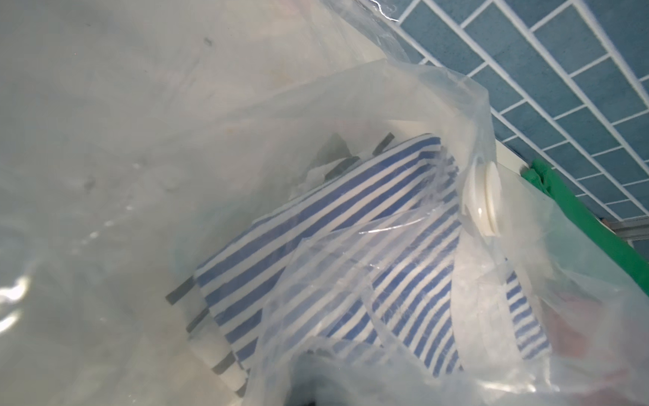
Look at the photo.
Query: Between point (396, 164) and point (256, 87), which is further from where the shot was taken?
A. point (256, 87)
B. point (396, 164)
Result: A.
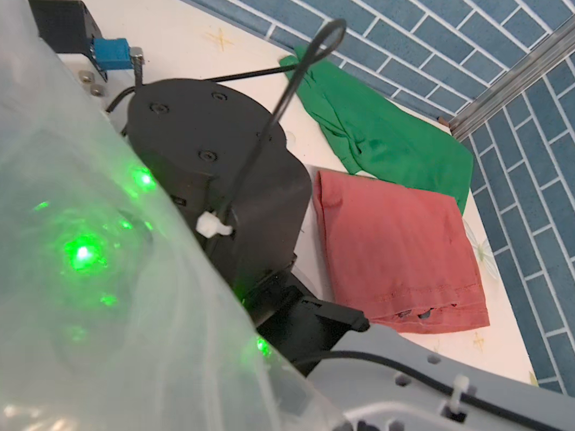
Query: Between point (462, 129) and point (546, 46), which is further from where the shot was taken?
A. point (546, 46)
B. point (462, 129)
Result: B.
